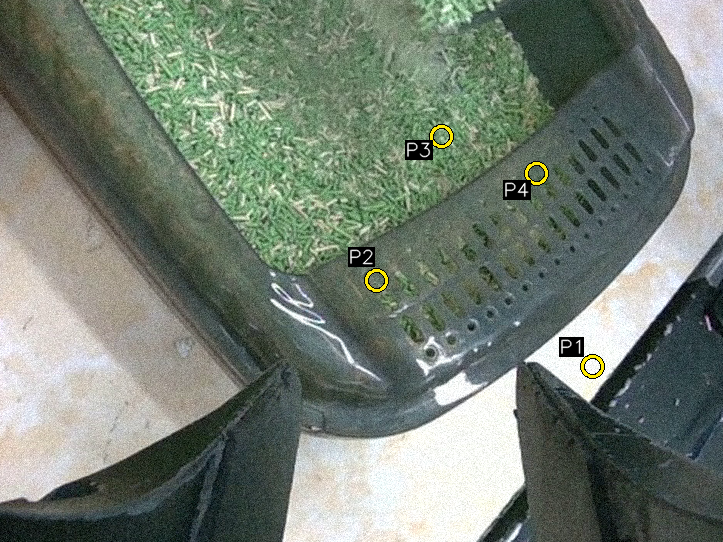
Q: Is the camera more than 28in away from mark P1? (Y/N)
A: N
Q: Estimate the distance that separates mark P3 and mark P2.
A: 4.6in
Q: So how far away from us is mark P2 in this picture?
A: 8.8in
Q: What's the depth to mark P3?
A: 12.1in
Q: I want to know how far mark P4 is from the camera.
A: 10.1in
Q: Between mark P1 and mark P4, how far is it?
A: 5.2in
